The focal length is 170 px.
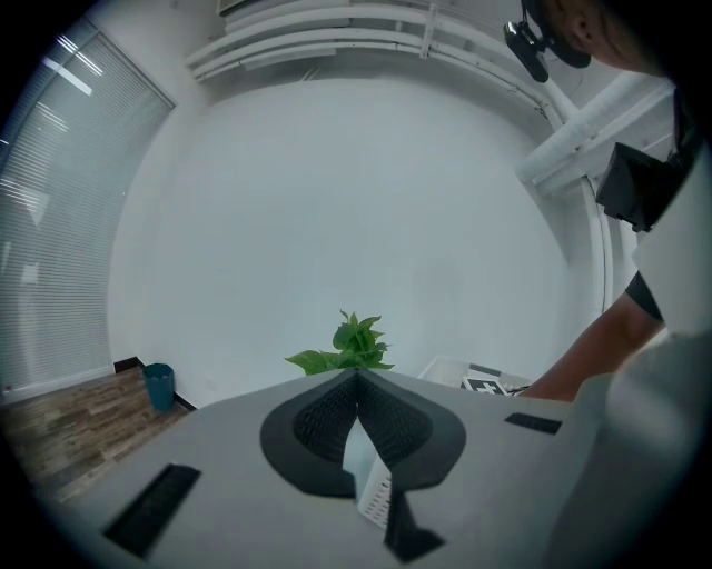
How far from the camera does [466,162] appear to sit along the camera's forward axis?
712mm

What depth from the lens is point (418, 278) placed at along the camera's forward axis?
70.6 cm

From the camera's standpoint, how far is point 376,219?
722mm

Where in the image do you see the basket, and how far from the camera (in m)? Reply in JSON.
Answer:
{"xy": [452, 370], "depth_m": 0.371}

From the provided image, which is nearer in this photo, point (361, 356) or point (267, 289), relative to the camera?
point (361, 356)

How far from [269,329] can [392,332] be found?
22.19 inches

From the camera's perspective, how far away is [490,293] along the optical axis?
2.258 ft

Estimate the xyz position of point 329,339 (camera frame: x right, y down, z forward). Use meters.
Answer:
(-0.112, 0.239, 0.718)

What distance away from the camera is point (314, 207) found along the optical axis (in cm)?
73.7

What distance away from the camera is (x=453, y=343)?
68.9cm

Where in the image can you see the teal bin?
[157, 385]

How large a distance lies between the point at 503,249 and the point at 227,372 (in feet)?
5.317

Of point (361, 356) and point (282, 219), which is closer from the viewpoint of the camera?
point (361, 356)

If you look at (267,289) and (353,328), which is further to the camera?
(267,289)

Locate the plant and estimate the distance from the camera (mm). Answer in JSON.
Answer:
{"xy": [349, 345], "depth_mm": 363}

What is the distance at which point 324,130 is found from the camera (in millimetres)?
752

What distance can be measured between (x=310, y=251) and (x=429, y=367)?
25.01 inches

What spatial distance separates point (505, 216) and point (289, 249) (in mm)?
1142

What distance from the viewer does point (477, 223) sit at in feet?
2.298

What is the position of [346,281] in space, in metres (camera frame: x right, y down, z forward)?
(-0.038, -0.017, 0.720)
